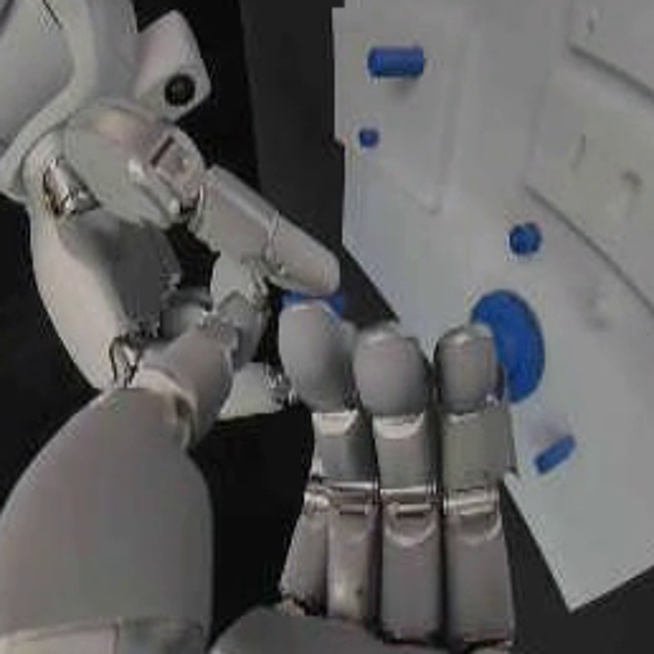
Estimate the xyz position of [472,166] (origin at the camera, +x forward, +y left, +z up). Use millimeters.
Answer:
(219, -97, 87)

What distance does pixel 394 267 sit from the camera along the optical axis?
0.352m

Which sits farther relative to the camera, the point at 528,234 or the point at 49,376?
the point at 49,376

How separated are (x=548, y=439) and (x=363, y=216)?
0.256 meters

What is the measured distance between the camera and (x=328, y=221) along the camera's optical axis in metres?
0.498

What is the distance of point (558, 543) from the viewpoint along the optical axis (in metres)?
0.206

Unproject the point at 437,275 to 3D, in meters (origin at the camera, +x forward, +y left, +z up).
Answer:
(0.291, -0.092, 0.037)

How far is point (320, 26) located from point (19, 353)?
4.108ft

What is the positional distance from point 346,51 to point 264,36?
0.287m

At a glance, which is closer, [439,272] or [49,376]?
[439,272]

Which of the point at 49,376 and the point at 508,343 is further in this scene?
the point at 49,376

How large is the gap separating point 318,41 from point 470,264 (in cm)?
27.2

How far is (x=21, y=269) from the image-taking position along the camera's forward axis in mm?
1166

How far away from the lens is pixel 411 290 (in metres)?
0.332

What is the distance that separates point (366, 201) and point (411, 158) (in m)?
0.111

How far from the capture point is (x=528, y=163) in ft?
0.582

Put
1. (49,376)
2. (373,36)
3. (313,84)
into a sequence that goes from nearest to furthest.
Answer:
1. (373,36)
2. (313,84)
3. (49,376)

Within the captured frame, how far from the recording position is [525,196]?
188 mm

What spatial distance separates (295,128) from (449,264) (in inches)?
13.32

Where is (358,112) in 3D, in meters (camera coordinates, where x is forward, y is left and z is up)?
(0.302, -0.032, 0.155)

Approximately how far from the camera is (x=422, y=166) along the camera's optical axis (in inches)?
9.95

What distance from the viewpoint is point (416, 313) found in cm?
33.3

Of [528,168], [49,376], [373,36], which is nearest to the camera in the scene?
[528,168]
